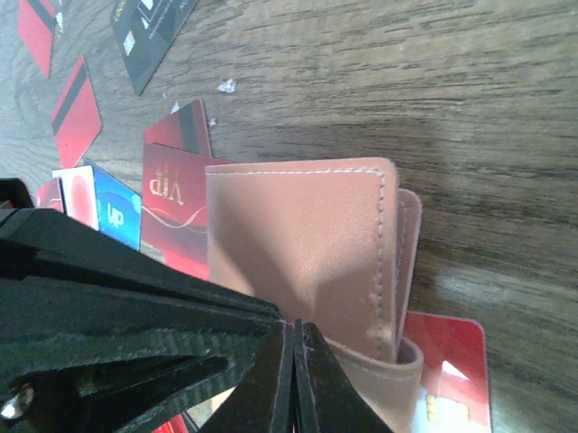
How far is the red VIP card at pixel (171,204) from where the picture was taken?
Close to 17.7 cm.
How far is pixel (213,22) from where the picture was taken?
Close to 14.0 cm.
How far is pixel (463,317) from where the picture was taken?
Close to 9.0 cm.
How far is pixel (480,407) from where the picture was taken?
Close to 8.9 cm.
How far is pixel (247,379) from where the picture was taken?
Close to 6.3 cm.
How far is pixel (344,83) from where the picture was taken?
Close to 10.5 cm.
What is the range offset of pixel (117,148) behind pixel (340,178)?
12.1 cm.
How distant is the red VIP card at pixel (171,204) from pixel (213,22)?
The distance is about 8.6 cm.
